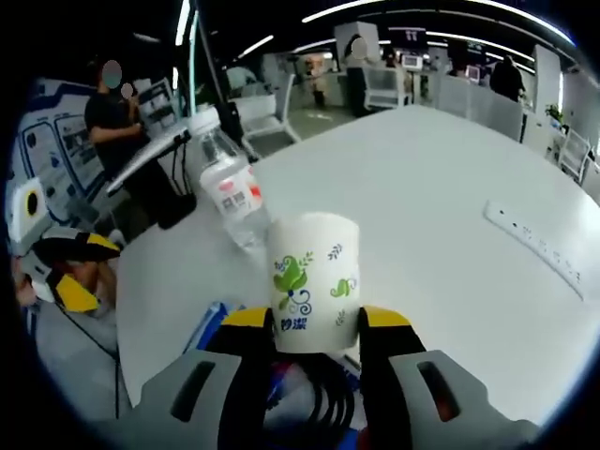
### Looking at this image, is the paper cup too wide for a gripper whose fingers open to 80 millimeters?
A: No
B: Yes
A

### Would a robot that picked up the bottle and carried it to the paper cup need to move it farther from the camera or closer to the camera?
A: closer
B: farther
A

